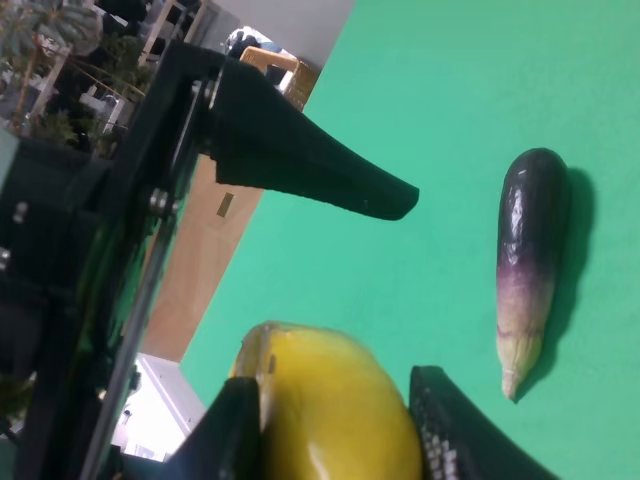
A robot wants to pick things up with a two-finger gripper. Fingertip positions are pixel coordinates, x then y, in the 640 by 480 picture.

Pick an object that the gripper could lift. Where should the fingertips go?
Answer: [[493, 271], [584, 264]]

